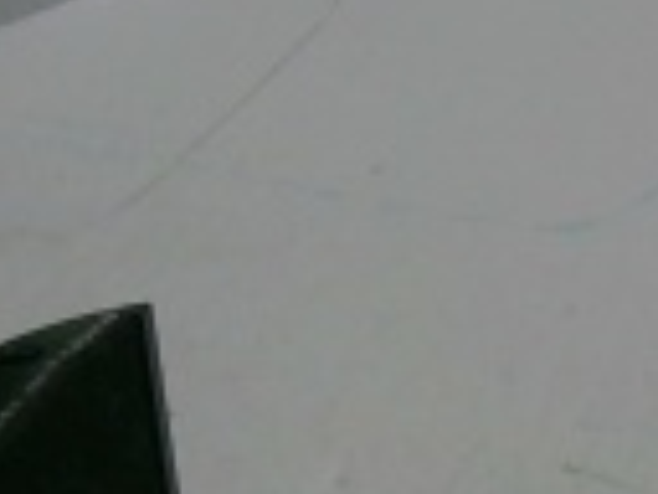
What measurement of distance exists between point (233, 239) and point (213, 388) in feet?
0.16

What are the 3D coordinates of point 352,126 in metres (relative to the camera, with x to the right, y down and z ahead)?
(0.008, -0.032, 0.307)

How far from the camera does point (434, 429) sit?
21.8 centimetres

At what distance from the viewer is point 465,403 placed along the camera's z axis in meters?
0.22

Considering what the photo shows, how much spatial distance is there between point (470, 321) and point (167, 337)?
67 millimetres

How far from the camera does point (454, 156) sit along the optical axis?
0.939 feet

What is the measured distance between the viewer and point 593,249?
247 mm

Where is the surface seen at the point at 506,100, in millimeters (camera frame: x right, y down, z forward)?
(48, -40, 302)

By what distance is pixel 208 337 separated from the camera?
255 mm

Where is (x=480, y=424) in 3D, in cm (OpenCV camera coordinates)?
(3.0, 3.5, 21.6)

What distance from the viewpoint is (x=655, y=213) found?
0.826 feet

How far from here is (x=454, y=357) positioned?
0.23 metres

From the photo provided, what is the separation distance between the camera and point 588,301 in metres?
0.23

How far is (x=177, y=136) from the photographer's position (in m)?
0.32
